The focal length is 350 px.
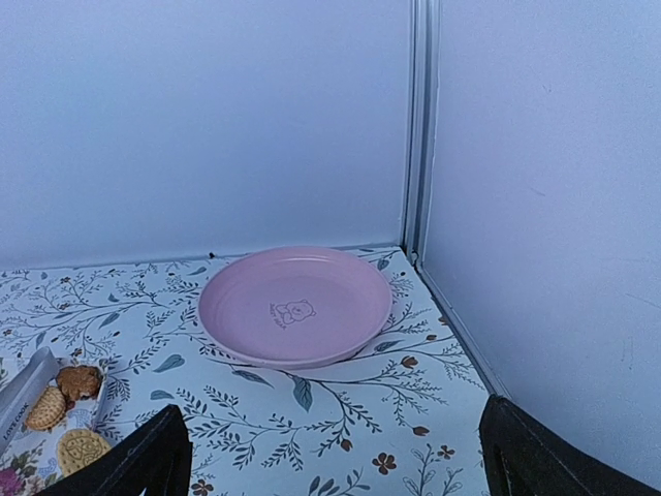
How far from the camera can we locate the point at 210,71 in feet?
1.297

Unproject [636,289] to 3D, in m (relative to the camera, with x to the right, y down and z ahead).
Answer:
(0.187, 0.027, 0.158)

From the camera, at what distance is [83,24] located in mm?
326

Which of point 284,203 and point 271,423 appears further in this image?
point 284,203

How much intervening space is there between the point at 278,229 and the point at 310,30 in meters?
0.282

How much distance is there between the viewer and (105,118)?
39.2cm

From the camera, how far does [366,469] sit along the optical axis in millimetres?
208

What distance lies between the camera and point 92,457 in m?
0.177

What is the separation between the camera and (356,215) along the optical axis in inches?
20.42

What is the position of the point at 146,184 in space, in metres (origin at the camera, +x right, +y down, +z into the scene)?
(-0.261, -0.086, 0.445)

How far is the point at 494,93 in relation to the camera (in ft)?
0.987

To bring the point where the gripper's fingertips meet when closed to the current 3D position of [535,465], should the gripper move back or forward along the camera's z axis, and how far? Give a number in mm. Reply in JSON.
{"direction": "back", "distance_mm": 30}

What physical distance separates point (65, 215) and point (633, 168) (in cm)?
65.9

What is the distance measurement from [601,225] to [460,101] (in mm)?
243

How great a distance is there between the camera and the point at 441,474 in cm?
20.0

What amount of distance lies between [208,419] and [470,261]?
31.7 cm

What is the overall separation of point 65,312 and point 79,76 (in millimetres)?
315

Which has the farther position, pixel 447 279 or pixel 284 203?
pixel 284 203

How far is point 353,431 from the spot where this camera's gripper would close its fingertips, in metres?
0.169

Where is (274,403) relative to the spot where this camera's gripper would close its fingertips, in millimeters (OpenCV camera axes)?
(-47, 74, 168)

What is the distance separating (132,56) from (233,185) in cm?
23.2

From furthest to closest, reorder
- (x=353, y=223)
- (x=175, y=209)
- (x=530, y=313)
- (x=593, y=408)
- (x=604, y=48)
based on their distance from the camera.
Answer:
(x=353, y=223) → (x=175, y=209) → (x=530, y=313) → (x=593, y=408) → (x=604, y=48)

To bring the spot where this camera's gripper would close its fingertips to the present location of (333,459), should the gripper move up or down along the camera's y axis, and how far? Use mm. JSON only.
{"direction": "down", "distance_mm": 97}

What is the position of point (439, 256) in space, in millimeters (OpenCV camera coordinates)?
(149, 15, 472)

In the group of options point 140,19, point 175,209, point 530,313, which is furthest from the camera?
point 175,209

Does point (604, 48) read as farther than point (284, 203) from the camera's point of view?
No

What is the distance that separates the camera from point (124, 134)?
1.339 feet
